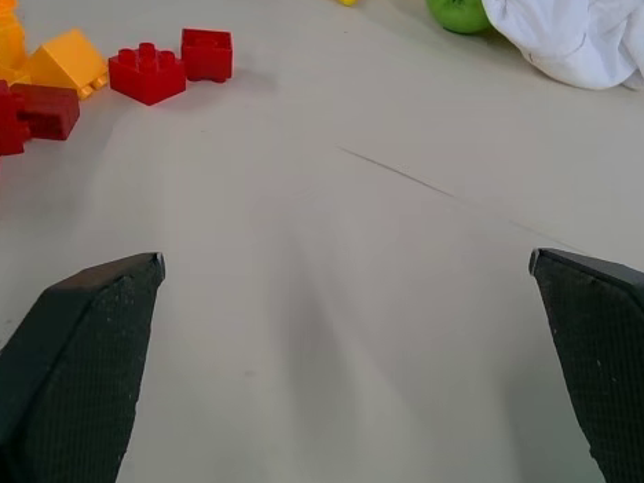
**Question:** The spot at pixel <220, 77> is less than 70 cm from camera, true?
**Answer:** yes

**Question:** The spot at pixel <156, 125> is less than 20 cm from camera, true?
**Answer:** no

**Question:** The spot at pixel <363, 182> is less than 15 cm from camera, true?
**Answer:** no

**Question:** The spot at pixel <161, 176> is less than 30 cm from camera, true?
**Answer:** yes

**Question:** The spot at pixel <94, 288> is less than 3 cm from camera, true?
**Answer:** no

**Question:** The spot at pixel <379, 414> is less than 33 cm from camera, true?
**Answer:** yes

